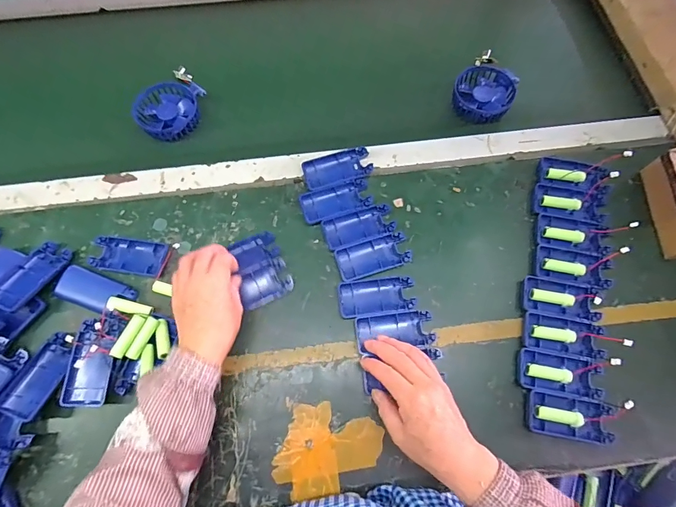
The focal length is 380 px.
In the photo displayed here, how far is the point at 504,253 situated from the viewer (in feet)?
1.627

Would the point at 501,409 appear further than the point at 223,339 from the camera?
Yes

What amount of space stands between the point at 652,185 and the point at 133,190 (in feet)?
2.329

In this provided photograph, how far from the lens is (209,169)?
0.534 metres

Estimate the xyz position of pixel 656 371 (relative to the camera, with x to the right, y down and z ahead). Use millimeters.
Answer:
(371, 137, 440)

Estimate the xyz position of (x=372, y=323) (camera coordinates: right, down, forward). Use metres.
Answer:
(0.042, 0.085, 0.462)

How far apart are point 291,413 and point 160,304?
211 mm

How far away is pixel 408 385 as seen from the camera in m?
0.368

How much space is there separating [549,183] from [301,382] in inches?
16.67

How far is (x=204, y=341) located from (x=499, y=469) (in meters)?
0.309

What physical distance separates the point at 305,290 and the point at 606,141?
486 mm

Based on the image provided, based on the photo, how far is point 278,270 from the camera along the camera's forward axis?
480 mm

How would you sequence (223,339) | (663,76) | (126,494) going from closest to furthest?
(126,494), (223,339), (663,76)

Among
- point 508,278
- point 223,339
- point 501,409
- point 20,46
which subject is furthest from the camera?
point 20,46

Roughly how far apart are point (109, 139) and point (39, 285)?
0.470 meters

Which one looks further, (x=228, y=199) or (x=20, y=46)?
(x=20, y=46)

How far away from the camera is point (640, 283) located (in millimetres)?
490

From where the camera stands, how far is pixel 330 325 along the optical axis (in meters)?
0.472

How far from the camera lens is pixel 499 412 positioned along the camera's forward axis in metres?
0.441

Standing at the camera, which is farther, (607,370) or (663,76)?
(663,76)

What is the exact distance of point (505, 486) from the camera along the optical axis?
0.337 m

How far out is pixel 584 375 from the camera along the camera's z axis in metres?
0.441

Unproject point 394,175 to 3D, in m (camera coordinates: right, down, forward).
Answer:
(0.081, -0.112, 0.540)
